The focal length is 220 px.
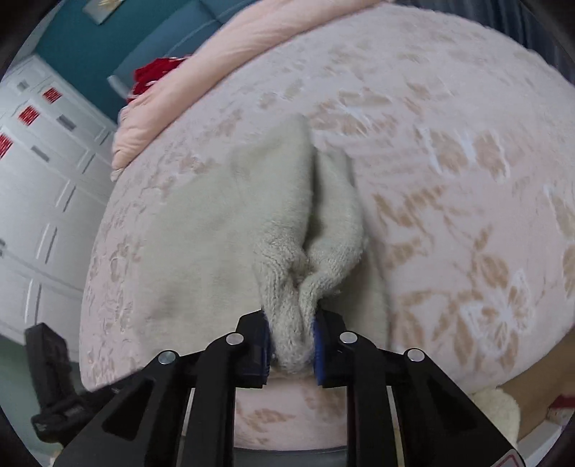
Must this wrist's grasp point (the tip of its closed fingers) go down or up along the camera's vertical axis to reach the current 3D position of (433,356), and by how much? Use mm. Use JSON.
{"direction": "down", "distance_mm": 48}

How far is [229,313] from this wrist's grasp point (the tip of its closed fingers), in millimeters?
53

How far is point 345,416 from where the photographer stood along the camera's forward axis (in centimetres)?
13.6

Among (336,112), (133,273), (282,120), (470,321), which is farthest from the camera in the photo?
(133,273)

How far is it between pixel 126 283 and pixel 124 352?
6.13 inches

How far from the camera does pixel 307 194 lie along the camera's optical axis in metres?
0.155

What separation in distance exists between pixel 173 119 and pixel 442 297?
1.078 metres

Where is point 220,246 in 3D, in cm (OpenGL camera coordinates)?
(-5.7, -0.4, -17.9)

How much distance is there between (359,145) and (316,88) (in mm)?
210

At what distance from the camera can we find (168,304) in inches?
6.87

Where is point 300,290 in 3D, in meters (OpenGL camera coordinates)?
(0.006, -0.025, -0.112)

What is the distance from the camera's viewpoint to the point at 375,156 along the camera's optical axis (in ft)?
0.731

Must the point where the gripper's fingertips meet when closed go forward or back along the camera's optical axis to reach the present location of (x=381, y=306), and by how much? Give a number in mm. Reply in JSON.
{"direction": "forward", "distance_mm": 21}

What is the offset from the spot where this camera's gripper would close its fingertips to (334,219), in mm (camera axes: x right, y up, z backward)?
(29, 51, -18)

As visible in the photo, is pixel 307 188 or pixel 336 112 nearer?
pixel 307 188

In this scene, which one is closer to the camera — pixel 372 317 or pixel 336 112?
pixel 372 317

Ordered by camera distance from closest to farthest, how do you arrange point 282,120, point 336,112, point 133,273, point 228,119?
1. point 336,112
2. point 282,120
3. point 133,273
4. point 228,119

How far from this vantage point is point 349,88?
12.09 inches

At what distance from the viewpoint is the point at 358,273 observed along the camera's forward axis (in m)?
0.161

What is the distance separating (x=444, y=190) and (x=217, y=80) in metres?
0.961

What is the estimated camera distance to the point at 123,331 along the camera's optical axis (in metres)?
0.324

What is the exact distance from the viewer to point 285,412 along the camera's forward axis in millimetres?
157

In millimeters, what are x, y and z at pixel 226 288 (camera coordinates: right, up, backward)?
(-47, -35, -161)

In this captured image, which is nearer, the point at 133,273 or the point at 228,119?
the point at 133,273

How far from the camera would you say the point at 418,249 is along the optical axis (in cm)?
16.2

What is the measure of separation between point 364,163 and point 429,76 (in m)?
0.247

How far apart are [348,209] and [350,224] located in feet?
0.043
